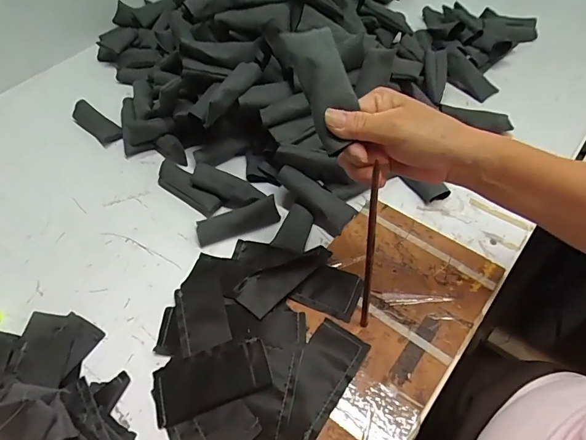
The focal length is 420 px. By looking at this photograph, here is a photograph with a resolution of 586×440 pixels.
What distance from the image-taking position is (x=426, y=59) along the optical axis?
0.648 meters

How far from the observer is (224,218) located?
531mm

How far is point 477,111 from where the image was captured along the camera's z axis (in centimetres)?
62.1

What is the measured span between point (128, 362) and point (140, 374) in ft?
0.067

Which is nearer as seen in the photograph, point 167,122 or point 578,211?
point 578,211

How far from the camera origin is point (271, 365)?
40.6 centimetres

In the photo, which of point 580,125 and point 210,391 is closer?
point 210,391

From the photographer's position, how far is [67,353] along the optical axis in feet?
1.455

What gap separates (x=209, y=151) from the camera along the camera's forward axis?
0.632 meters

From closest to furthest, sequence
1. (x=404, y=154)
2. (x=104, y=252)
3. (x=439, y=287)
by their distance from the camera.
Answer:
1. (x=404, y=154)
2. (x=439, y=287)
3. (x=104, y=252)

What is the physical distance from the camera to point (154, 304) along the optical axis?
47.8 cm

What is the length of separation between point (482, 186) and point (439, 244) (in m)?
0.170

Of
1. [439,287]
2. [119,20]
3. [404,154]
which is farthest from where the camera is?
[119,20]

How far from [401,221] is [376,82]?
0.183 m

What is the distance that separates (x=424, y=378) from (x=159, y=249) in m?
0.342

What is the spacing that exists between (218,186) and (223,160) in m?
0.103

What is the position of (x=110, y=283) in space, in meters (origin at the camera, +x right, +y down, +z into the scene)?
(-0.219, 0.076, 0.499)

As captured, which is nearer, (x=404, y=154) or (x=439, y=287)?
(x=404, y=154)

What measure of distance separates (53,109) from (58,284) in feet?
1.213

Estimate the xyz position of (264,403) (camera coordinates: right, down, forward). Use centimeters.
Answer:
(-2.6, 17.2, 38.9)

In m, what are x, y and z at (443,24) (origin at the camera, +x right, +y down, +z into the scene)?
(0.254, -0.329, 0.702)

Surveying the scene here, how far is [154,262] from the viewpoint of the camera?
51.6 centimetres

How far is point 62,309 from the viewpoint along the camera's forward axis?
1.573 ft
